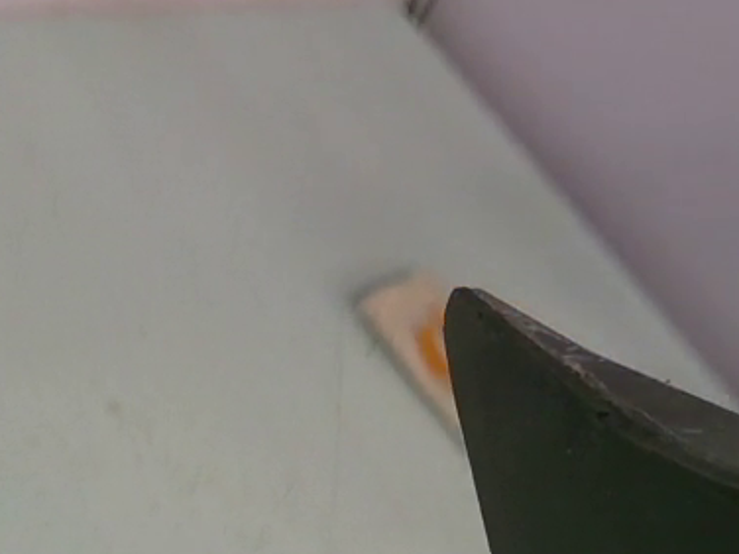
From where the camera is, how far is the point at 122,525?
1.822 feet

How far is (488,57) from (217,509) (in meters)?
0.710

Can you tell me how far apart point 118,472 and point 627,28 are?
2.341 feet

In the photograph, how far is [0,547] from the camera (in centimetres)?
50.7

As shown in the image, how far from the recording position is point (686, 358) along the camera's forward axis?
0.943 m

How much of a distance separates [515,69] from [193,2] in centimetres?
40.7

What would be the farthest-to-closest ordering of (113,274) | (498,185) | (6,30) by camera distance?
(498,185) > (6,30) > (113,274)

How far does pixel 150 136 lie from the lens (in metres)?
0.777

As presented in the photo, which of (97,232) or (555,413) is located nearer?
(555,413)

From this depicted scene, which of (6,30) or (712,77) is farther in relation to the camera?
(712,77)

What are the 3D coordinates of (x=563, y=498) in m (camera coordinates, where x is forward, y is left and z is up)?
(0.106, -0.022, -0.026)

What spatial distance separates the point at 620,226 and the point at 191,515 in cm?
63.2

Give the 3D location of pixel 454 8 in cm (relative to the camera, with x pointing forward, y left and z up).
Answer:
(111.3, -10.7, 35.0)

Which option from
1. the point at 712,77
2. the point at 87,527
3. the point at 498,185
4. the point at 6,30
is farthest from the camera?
the point at 498,185

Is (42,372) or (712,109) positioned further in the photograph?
(712,109)

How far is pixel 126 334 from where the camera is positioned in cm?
63.9

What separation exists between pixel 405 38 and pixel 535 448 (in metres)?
1.036

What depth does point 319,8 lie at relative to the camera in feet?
3.419

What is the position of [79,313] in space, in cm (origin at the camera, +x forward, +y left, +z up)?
(63.0, 22.5, -2.9)

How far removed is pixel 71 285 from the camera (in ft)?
2.106

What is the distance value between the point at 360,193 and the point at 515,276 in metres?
0.179

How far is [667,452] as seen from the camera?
8.5 centimetres

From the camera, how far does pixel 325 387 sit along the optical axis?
703 millimetres
